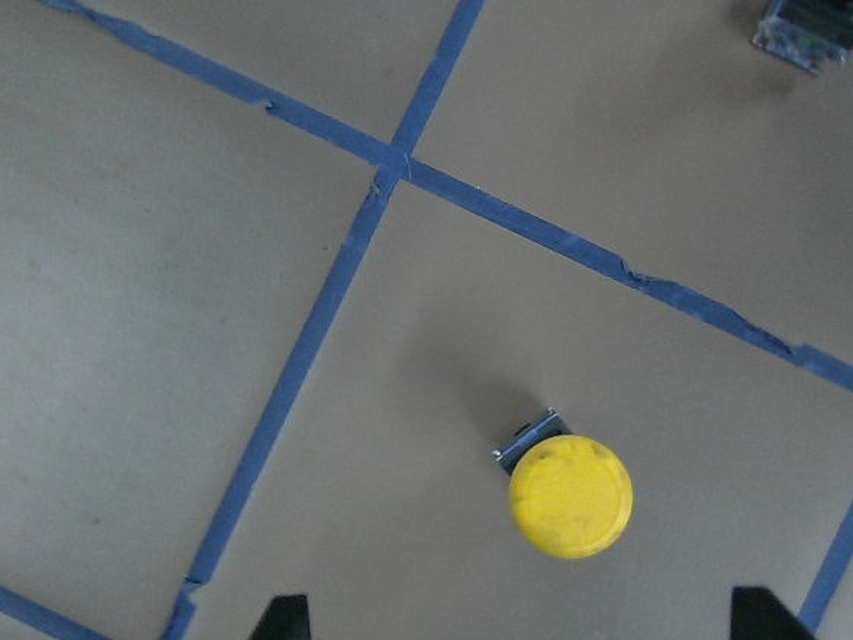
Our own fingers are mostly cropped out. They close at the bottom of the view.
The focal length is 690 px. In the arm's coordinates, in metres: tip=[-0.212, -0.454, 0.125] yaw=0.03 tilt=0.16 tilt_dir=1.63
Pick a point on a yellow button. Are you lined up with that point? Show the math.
Yellow button: pixel (572, 490)
Going straight down, the gripper lands at: (496, 519)
Error right in the image ≈ 0.021 m
Error up in the image ≈ 0.021 m
Image right, in the arm's axes = (cos(yaw), sin(yaw)) = (cos(0.03), sin(0.03)) = (1.000, 0.030)
Image up, in the arm's axes = (-sin(yaw), cos(yaw)) = (-0.030, 1.000)
Move = error right × image right + error up × image up = 0.021 × (1.000, 0.030) + 0.021 × (-0.030, 1.000) = (0.020, 0.022) m
Target = tip + move = (-0.212, -0.454) + (0.020, 0.022) = (-0.192, -0.432) m
Length of the move = √(0.020² + 0.022²) = 0.030 m
Lined up (within 0.02 m)? 0.030 ≥ 0.02, so no
